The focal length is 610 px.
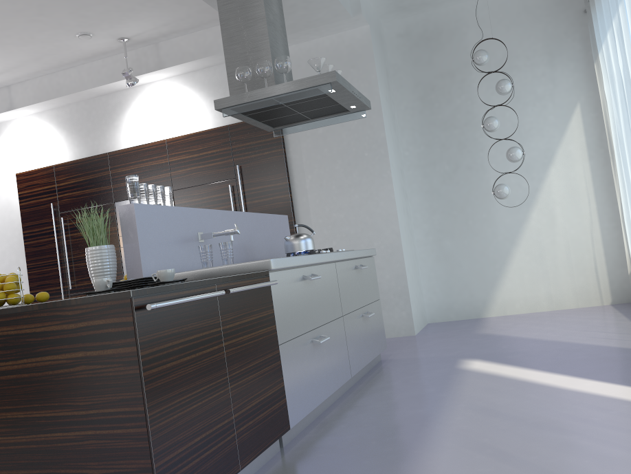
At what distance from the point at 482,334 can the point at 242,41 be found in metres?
3.30

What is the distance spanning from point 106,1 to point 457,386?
179 inches

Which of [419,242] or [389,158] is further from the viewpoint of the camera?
[419,242]

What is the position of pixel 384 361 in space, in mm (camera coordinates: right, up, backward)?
(554, -998, -4892)

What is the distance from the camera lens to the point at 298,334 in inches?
125

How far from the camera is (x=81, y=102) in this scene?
7.41m

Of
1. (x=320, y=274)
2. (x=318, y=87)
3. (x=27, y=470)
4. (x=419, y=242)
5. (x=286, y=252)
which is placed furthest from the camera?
(x=419, y=242)

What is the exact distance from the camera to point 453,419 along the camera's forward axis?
2997 mm

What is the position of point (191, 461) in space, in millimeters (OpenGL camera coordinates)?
(-423, -766, -2082)

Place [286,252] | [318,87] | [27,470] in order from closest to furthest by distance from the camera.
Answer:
[27,470] → [318,87] → [286,252]

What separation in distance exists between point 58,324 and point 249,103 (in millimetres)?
2578

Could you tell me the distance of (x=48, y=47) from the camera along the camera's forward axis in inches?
253

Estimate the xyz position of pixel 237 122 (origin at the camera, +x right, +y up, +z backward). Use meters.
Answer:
(-0.86, 1.27, -6.74)

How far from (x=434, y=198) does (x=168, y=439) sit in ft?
17.6

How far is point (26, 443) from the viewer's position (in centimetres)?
205

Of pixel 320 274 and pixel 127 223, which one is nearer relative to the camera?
pixel 127 223

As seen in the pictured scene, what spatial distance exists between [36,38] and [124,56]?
97cm

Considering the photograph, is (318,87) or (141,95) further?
(141,95)

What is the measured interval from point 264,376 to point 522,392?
4.92 feet

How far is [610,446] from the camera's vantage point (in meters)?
2.34

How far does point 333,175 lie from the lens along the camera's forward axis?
6.38m

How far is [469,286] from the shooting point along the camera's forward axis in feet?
22.3

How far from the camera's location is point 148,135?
280 inches
